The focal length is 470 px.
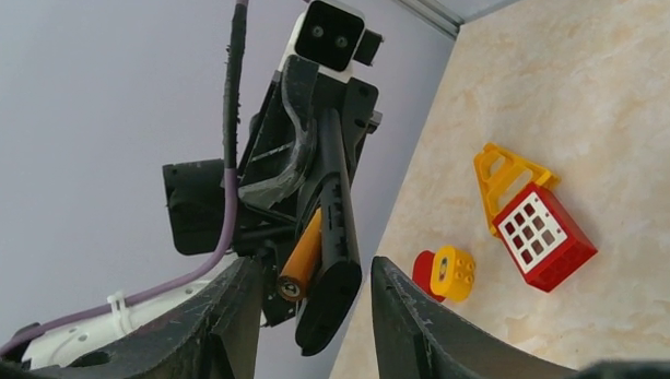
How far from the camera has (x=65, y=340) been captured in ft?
1.112

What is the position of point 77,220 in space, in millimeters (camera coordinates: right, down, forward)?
(-365, 44, 658)

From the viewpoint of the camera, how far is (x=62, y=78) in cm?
64.9

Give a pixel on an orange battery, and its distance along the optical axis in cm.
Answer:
(303, 257), 15.8 cm

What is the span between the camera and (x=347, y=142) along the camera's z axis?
27.7cm

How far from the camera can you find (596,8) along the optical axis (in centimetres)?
57.5

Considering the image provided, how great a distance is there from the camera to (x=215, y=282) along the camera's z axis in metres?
0.117

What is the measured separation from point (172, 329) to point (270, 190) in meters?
0.167

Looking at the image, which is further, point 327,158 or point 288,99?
point 288,99

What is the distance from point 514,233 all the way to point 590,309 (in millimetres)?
105

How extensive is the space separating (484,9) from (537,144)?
0.351 meters

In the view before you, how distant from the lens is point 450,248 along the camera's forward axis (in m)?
0.577

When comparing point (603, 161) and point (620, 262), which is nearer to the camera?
point (620, 262)

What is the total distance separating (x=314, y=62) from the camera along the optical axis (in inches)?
12.00

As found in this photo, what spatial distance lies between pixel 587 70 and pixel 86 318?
56.9cm

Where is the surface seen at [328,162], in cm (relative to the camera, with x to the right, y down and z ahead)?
(-0.3, -1.1, 20.2)

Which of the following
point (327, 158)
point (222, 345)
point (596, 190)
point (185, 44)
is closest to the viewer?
point (222, 345)

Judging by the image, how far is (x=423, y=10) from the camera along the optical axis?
0.863 meters
